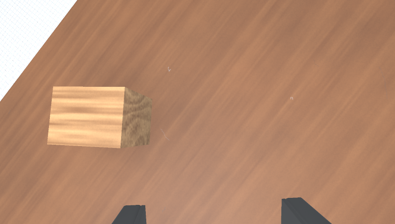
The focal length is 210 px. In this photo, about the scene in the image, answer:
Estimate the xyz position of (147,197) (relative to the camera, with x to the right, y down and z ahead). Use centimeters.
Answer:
(-3.5, 5.9, 14.8)

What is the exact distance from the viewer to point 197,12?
156mm

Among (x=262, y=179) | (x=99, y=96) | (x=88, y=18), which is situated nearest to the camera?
(x=99, y=96)

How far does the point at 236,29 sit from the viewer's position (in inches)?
5.93

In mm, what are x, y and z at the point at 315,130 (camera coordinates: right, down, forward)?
(75, 11, 136)

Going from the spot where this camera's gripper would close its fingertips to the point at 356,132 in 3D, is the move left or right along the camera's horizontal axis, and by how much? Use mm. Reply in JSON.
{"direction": "right", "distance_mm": 90}

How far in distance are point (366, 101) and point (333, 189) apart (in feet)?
0.191

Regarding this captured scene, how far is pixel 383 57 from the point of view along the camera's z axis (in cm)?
13.4

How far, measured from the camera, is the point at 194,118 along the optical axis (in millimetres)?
149

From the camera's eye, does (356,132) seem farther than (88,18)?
No

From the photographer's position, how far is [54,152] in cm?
16.3

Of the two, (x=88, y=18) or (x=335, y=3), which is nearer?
(x=335, y=3)

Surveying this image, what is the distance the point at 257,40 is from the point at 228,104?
48mm

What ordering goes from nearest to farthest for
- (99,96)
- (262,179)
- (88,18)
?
(99,96) < (262,179) < (88,18)

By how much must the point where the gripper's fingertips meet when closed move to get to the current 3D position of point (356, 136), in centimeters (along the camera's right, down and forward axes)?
(9.0, -3.5, 2.7)

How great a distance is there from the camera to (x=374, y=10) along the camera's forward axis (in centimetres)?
13.8

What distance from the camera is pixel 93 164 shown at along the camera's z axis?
6.18 inches

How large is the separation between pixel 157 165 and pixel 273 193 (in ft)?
0.258

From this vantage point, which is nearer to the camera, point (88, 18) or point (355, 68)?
point (355, 68)

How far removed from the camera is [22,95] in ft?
0.566

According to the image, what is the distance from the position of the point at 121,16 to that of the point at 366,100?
0.594 ft

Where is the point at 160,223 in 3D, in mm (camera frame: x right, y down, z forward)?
(-25, 76, 145)

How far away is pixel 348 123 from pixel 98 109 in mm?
150

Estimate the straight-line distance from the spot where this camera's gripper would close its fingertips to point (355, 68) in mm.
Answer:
125

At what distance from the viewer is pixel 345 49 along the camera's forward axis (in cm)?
13.8
